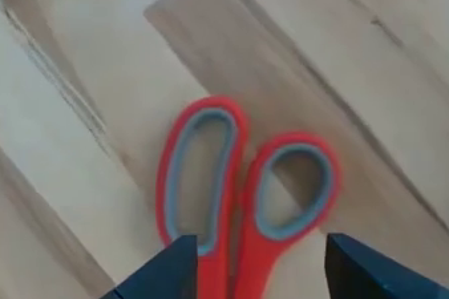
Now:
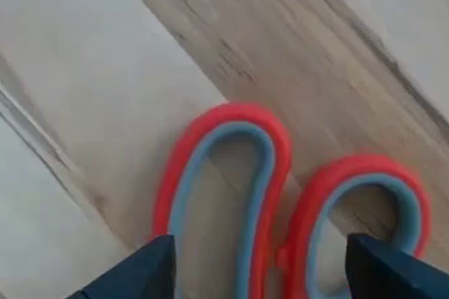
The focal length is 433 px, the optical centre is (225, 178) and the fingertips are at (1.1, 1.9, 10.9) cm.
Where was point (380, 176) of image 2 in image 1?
[307, 145]
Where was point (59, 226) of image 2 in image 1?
[99, 175]
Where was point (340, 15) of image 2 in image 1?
[283, 43]
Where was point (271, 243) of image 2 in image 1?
[233, 190]
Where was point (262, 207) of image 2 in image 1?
[227, 165]
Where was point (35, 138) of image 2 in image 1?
[88, 118]
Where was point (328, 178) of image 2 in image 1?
[272, 145]
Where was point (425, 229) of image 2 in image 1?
[337, 182]
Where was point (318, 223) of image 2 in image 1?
[264, 177]
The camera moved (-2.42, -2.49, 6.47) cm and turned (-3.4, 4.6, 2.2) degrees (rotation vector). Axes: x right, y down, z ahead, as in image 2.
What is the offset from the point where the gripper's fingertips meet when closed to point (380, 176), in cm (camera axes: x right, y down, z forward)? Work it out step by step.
In image 1: (307, 145)
Lens distortion: small
With the camera's turn undone = (307, 145) rotated by (3.4, -4.6, -2.2) degrees = (270, 117)
Parallax in x = 270 − 380 = -110 px
Pixels from centre = 270 − 225 = 45 px
Depth = (focal length × move right − pixels from centre × move ahead) / parallax = (433 × (-2.42) − 45 × 6.47) / (-110) = (-1047.86 − 291.15) / (-110) = -1339.01 / (-110) = 12.2 cm
Right of the camera = (x − centre x) × depth / focal length = (380 − 225) × 12.2 / 433 = 4.4 cm
Down from the camera = (y − centre y) × depth / focal length = (176 − 178) × 12.2 / 433 = -0.1 cm
Offset = (right, down, depth) − fingertips = (4.4, -0.1, 12.2) − (1.1, 1.9, 10.9) = (3.3, -2.0, 1.3) cm
Between the fingers? no
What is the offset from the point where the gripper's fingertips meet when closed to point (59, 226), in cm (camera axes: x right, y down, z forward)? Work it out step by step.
In image 1: (99, 175)
Lens distortion: small
With the camera's turn undone = (99, 175) rotated by (3.4, -4.6, -2.2) degrees = (60, 154)
Parallax in y = 154 − 226 = -72 px
Pixels from centre = 154 − 178 = -24 px
Depth = (focal length × move down − pixels from centre × move ahead) / parallax = (433 × (-2.49) − (-24) × 6.47) / (-72) = (-1078.17 − (-155.28)) / (-72) = -922.89 / (-72) = 12.8 cm
Right of the camera = (x − centre x) × depth / focal length = (59 − 225) × 12.8 / 433 = -4.9 cm
Down from the camera = (y − centre y) × depth / focal length = (226 − 178) × 12.8 / 433 = 1.4 cm
Offset = (right, down, depth) − fingertips = (-4.9, 1.4, 12.8) − (1.1, 1.9, 10.9) = (-6.0, -0.5, 1.9) cm
Between the fingers? no
